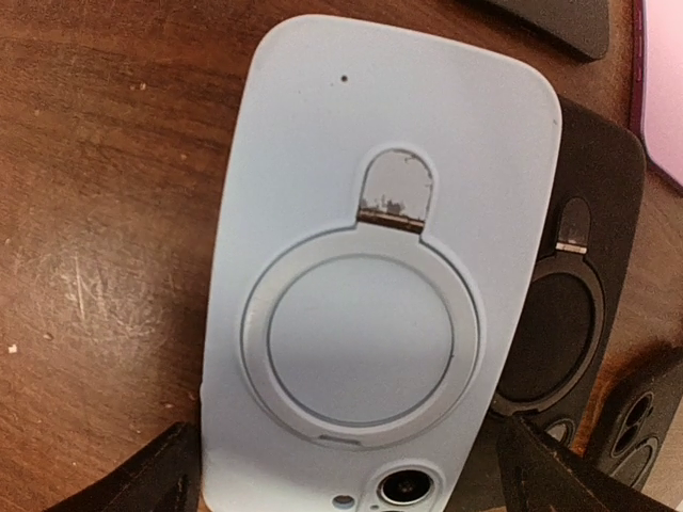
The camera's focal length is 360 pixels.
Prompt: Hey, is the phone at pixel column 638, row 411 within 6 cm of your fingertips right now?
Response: No.

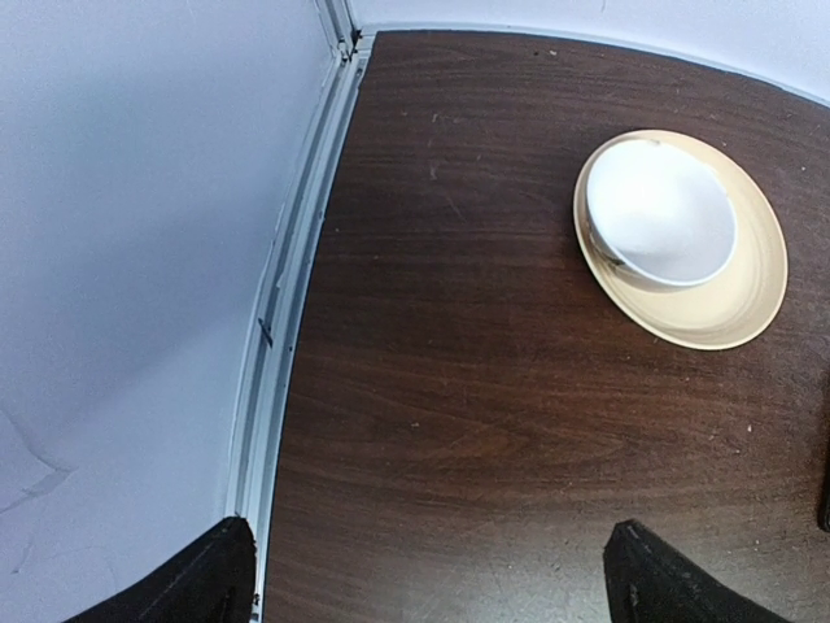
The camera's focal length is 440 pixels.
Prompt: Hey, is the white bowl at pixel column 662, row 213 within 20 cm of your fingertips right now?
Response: No.

